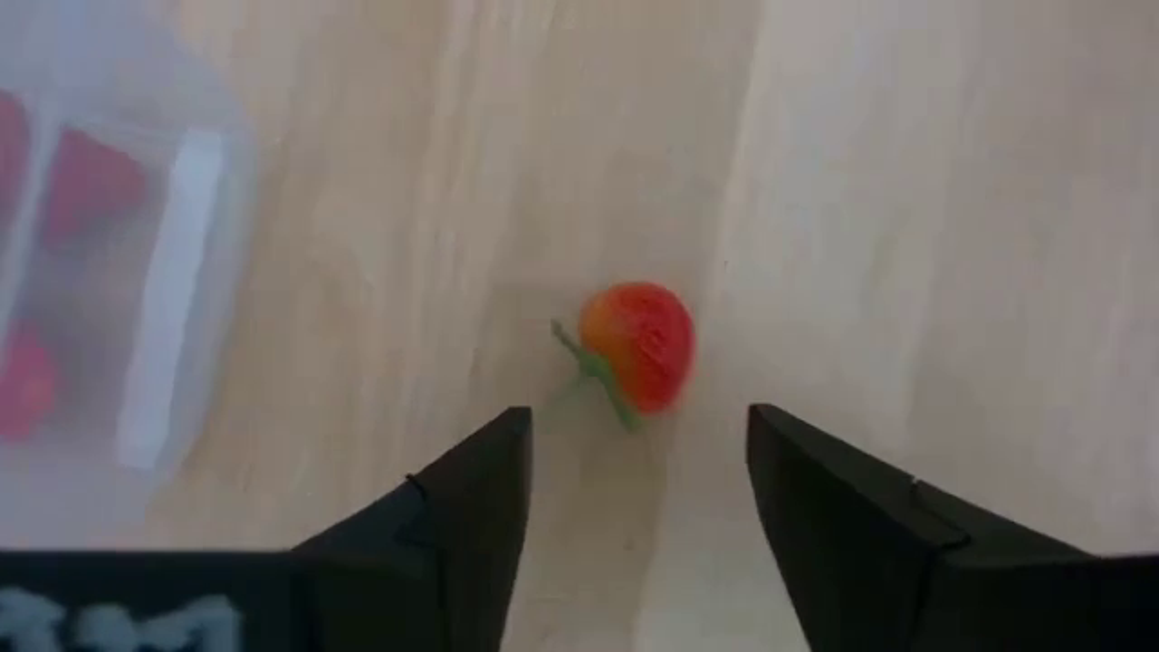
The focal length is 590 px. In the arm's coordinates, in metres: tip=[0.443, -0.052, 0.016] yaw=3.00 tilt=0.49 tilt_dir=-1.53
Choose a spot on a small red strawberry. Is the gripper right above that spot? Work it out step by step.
Small red strawberry: at (641, 345)
Going straight down, the gripper lands at: (638, 423)
Offset right in the picture ≈ 0.001 m
Offset up in the picture ≈ 0.017 m
Picture right, in the arm's axes = (cos(yaw), sin(yaw)) = (cos(3.00), sin(3.00)) = (-0.990, 0.141)
Picture up, in the arm's axes = (-sin(yaw), cos(yaw)) = (-0.141, -0.990)
Move = offset right × picture right + offset up × picture up = 0.001 × (-0.990, 0.141) + 0.017 × (-0.141, -0.990) = (-0.003, -0.017) m
Goal = tip + move = (0.443, -0.052) + (-0.003, -0.017) = (0.440, -0.069) m
Distance to move = √((-0.003)² + (-0.017)²) = 0.017 m
Lined up (within 0.02 m)? 0.017 < 0.02, so yes
